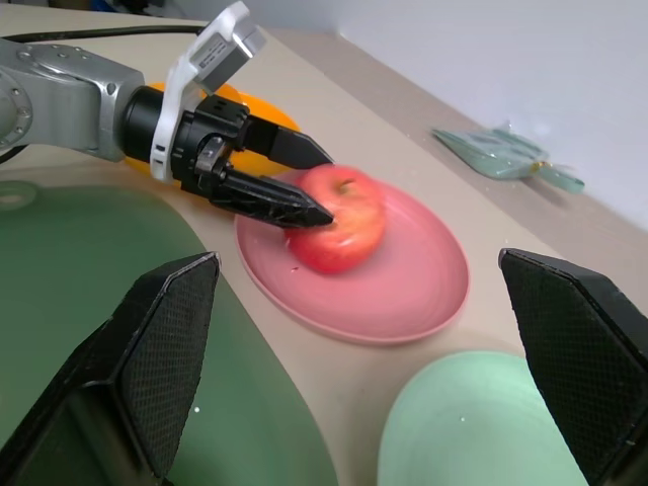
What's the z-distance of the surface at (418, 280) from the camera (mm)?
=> roughly 323 mm
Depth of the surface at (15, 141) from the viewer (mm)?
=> roughly 228 mm
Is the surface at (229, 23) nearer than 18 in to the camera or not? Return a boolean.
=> true
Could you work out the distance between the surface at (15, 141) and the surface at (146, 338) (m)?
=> roughly 0.232 m
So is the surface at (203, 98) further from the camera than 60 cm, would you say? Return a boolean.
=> false
